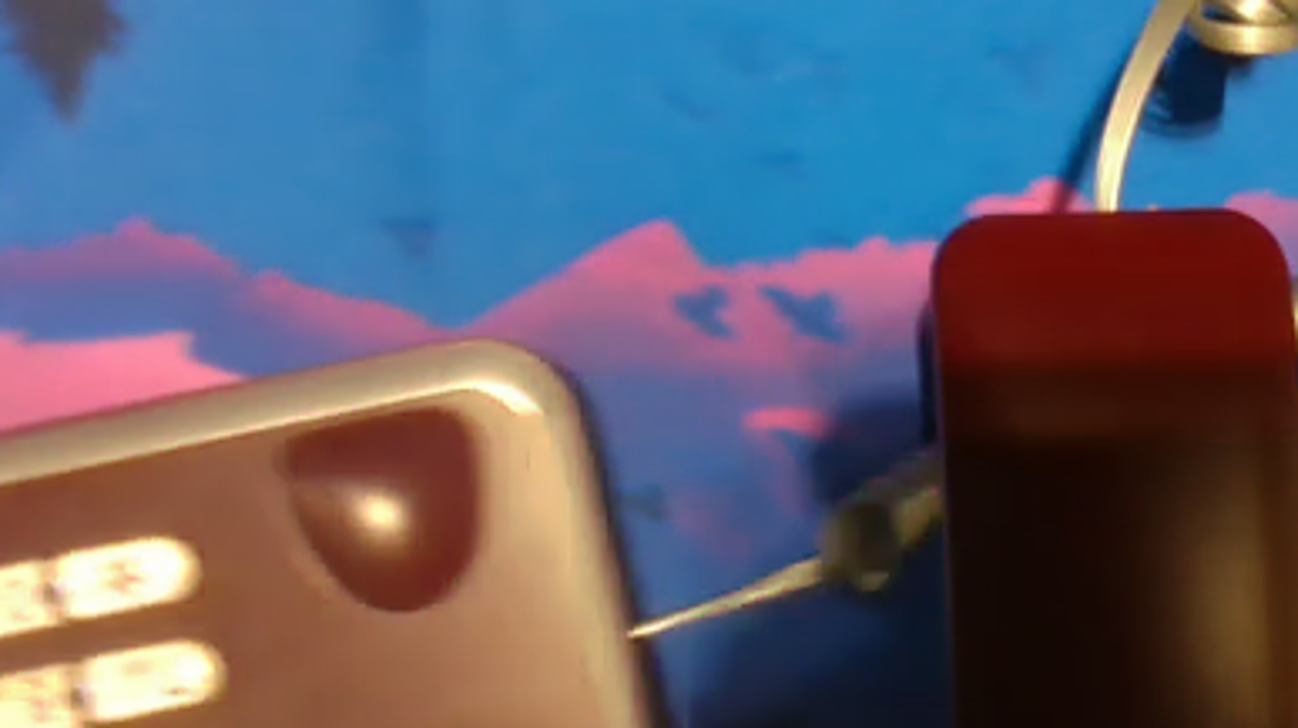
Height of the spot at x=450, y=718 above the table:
0.036 meters
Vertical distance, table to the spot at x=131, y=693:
0.035 meters
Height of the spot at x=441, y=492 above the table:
0.030 meters
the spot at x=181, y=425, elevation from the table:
0.025 meters
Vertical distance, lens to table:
0.291 meters
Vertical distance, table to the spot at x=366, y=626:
0.033 meters
